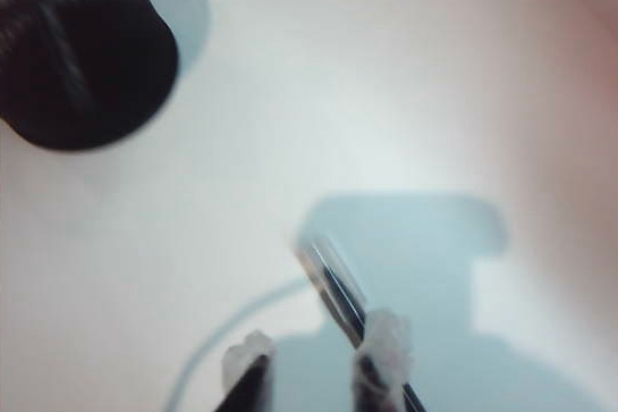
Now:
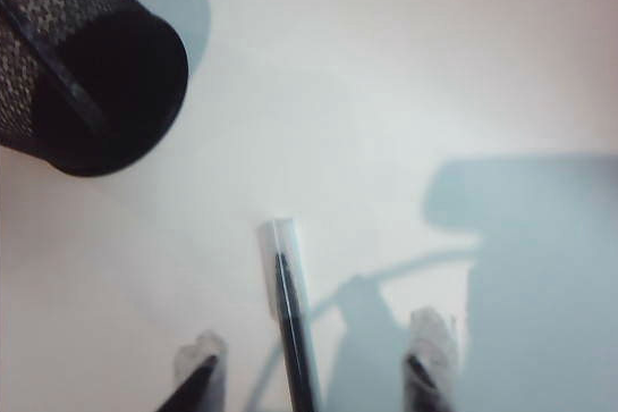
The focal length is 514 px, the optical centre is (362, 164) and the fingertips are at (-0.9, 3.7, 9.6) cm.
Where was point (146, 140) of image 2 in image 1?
[122, 127]
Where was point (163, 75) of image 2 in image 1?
[155, 74]
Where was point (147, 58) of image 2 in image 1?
[148, 55]
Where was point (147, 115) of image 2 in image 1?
[132, 105]
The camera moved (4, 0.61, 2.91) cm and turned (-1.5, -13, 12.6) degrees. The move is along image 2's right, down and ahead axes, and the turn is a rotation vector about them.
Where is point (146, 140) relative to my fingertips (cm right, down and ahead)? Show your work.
Same point in image 1: (122, 127)
Lens distortion: small
Corrected for the turn = (122, 127) rotated by (1.5, 13, -12.6) degrees = (248, 154)
Disparity in x = 248 - 146 = 102 px
Pixels from centre = 248 - 362 = -114 px
Depth = (focal length * move right - pixels from centre * move ahead) / disparity = (514 * 4 - (-114) * 2.91) / 102 = (2056 - (-331.74)) / 102 = 2387.74 / 102 = 23.4 cm
Right of the camera = (x - centre x) * depth / focal length = (146 - 362) * 23.4 / 514 = -9.8 cm
Down from the camera = (y - centre y) * depth / focal length = (140 - 164) * 23.4 / 514 = -1.1 cm
Offset = (right, down, depth) - fingertips = (-9.8, -1.1, 23.4) - (-0.9, 3.7, 9.6) = (-8.9, -4.8, 13.8) cm
Between the fingers? no
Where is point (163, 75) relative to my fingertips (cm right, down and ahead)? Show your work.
Same point in image 1: (155, 74)
Lens distortion: small
Corrected for the turn = (155, 74) rotated by (1.5, 13, -12.6) degrees = (265, 99)
Disparity in x = 265 - 163 = 102 px
Pixels from centre = 265 - 362 = -97 px
Depth = (focal length * move right - pixels from centre * move ahead) / disparity = (514 * 4 - (-97) * 2.91) / 102 = (2056 - (-282.27)) / 102 = 2338.27 / 102 = 22.9 cm
Right of the camera = (x - centre x) * depth / focal length = (163 - 362) * 22.9 / 514 = -8.9 cm
Down from the camera = (y - centre y) * depth / focal length = (75 - 164) * 22.9 / 514 = -4.0 cm
Offset = (right, down, depth) - fingertips = (-8.9, -4.0, 22.9) - (-0.9, 3.7, 9.6) = (-8.0, -7.7, 13.3) cm
Between the fingers? no
